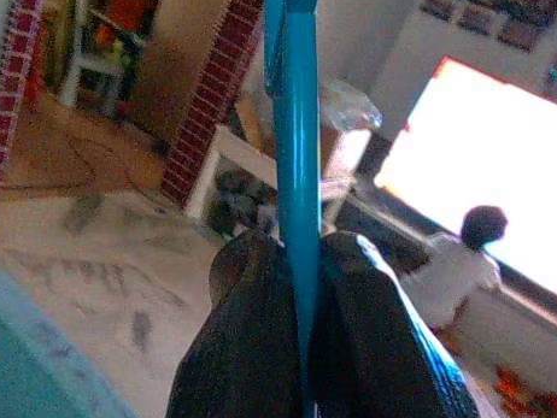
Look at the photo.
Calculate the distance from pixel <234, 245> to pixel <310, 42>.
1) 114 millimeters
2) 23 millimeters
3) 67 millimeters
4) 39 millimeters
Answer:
4) 39 millimeters
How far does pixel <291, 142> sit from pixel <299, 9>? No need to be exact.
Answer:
24 millimeters
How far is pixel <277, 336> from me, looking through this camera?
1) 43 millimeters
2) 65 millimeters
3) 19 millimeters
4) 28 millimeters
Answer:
2) 65 millimeters
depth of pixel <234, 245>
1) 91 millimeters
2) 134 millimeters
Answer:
1) 91 millimeters
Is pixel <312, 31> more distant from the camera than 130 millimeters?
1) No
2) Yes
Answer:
1) No
